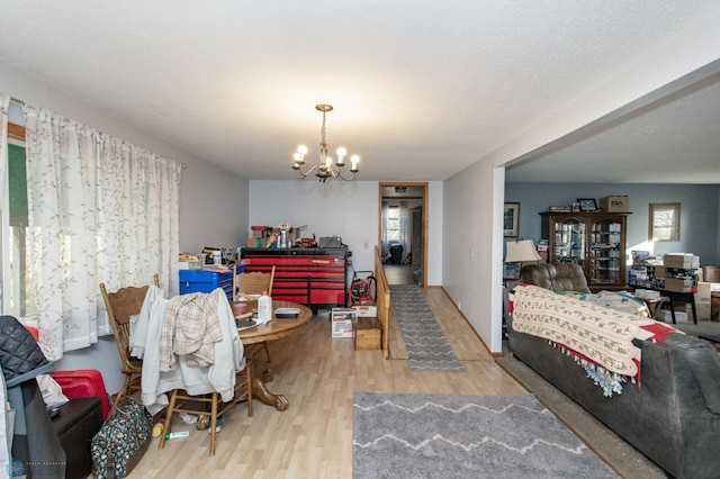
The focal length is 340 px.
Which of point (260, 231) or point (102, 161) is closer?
point (102, 161)

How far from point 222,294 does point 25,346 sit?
0.94 metres

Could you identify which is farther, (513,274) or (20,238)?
(513,274)

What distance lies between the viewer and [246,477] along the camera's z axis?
203 centimetres

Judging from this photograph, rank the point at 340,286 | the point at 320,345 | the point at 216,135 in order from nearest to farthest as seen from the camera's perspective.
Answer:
the point at 216,135, the point at 320,345, the point at 340,286

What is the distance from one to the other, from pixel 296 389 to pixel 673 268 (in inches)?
251

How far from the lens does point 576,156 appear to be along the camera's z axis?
170 inches

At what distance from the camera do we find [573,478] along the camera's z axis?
2.01 metres

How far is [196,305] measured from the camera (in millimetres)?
2186

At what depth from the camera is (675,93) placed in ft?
7.47

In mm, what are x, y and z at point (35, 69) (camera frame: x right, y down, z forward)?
(-1964, -1032, 2057)

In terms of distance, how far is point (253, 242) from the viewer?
5883 mm

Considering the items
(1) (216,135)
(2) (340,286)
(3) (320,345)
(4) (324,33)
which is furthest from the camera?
(2) (340,286)

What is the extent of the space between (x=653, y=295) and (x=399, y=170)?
4024 millimetres

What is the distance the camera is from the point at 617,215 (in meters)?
6.16

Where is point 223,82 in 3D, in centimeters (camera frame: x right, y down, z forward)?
(-88, -101, 218)

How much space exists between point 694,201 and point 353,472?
8203mm

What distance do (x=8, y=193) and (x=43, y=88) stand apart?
28.7 inches

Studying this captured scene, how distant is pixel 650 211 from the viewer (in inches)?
259

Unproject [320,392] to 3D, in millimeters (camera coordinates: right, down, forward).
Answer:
(-362, 1392, 3080)

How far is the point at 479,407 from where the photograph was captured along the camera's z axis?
282 cm

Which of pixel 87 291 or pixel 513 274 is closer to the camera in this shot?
pixel 87 291

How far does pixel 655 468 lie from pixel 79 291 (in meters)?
4.00
